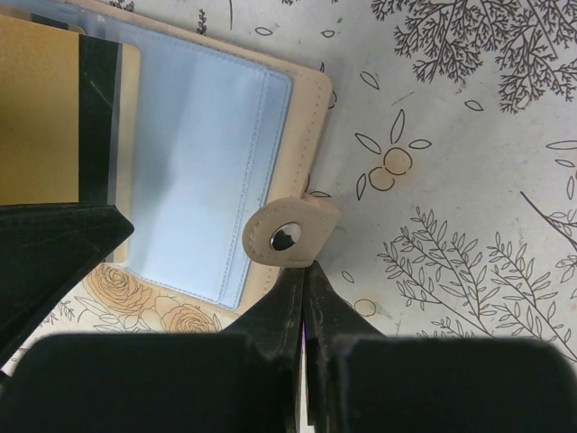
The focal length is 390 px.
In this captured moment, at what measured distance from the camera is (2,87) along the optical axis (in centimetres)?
13.1

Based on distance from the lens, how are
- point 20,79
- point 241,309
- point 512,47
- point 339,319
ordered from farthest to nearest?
point 241,309, point 20,79, point 512,47, point 339,319

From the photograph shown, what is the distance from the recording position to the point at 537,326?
0.439 feet

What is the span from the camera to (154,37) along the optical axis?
5.38 inches

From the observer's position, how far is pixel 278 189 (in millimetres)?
142

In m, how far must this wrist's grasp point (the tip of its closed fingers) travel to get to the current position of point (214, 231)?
0.039

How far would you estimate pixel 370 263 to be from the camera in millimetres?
144

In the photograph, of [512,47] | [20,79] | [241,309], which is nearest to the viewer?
[512,47]

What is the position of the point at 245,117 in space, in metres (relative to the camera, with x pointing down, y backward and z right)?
(-0.034, -0.137, -0.015)

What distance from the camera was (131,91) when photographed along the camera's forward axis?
0.460 ft

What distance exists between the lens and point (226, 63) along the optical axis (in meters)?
0.133

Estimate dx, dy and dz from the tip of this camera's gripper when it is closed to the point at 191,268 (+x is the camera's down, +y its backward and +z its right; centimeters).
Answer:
(0.2, -1.6, -4.7)

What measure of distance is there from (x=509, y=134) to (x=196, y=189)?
10.9 cm

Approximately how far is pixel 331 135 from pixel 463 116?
42mm

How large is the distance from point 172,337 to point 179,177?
12.2 cm

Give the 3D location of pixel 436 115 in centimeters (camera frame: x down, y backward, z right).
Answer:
(-3.2, -12.1, 4.7)

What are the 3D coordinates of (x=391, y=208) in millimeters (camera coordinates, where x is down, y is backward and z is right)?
(-3, -135, 36)

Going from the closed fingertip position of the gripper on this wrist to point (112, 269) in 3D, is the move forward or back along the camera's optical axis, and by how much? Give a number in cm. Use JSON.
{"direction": "forward", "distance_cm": 3.1}

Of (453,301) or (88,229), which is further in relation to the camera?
(453,301)

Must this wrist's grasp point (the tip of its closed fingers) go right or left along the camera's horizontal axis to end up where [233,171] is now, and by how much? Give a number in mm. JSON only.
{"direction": "left", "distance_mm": 26}

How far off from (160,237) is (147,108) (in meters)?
0.051

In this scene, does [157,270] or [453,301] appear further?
[157,270]

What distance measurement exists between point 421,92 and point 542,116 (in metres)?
0.036

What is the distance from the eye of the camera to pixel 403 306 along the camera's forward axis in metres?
0.146

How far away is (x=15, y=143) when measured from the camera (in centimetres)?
13.8

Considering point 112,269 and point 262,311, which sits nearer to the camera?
point 262,311
